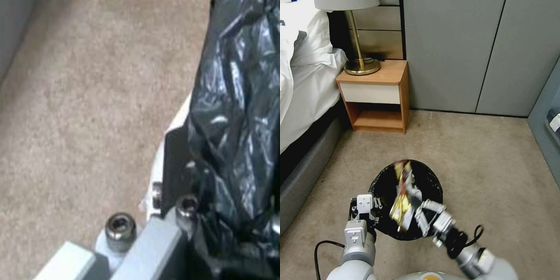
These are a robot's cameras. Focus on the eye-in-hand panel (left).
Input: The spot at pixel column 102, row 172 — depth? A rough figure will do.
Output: ~549 millimetres
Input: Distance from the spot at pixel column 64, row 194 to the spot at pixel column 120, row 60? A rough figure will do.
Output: ~246 millimetres
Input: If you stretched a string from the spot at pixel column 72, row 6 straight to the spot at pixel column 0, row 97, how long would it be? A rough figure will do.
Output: ~242 millimetres
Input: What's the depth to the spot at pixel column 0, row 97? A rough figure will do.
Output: ~674 millimetres
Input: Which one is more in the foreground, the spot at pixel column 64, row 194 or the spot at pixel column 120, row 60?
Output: the spot at pixel column 64, row 194
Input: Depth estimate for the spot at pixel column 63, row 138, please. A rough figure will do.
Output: ~598 millimetres
